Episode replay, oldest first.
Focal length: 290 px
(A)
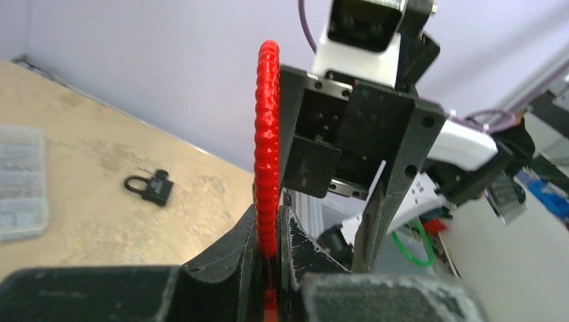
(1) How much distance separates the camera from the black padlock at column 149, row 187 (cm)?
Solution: 56.5
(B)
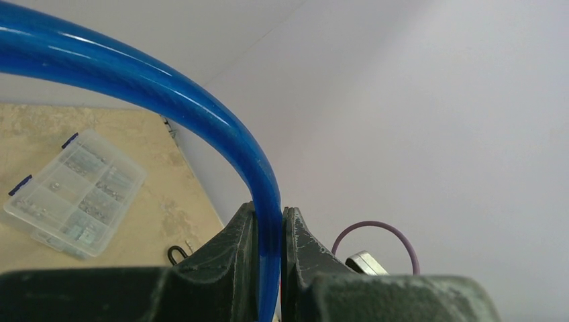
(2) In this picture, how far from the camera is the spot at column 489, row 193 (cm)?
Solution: 61.3
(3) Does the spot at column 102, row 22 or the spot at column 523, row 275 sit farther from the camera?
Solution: spot at column 523, row 275
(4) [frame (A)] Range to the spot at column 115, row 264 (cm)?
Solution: 45.8
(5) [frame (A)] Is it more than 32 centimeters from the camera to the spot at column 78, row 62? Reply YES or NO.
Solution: YES
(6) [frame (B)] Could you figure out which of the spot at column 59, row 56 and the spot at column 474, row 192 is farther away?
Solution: spot at column 474, row 192
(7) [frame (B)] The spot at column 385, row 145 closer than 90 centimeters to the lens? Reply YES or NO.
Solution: YES
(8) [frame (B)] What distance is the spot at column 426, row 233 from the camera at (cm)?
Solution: 66.5
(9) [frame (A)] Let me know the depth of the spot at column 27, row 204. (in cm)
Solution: 41.3
